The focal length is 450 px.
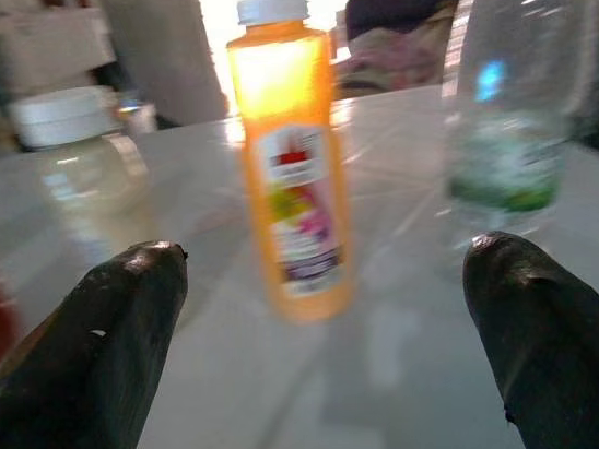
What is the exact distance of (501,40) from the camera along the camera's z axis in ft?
0.640

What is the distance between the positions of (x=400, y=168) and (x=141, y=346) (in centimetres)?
39.4

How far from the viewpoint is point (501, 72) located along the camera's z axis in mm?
200

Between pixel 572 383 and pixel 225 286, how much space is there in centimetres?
24.8

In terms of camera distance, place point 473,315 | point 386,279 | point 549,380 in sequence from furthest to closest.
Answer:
point 386,279 > point 473,315 > point 549,380

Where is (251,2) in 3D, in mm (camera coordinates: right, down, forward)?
(-20, -95, 191)

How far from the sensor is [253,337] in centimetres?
25.0

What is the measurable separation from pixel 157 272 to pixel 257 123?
0.129m

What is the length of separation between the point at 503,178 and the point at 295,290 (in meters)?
0.119

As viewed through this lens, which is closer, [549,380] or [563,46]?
[549,380]

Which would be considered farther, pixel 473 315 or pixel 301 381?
pixel 301 381

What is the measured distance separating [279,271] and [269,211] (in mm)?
36

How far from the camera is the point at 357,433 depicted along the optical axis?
19.0 centimetres

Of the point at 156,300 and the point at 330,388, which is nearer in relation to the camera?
the point at 156,300

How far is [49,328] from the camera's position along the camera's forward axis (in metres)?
0.065

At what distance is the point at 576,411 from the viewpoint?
0.063 metres

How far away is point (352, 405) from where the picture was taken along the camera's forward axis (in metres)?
0.202

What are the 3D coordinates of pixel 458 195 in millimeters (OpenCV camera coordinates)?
(84, -15, 233)

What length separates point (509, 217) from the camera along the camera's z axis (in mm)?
226

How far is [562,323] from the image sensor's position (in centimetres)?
6.8

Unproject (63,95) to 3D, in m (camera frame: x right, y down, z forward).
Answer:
(-0.113, -0.062, 0.214)

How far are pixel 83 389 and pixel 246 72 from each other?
0.162 metres

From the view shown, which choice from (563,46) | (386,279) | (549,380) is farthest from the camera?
(386,279)
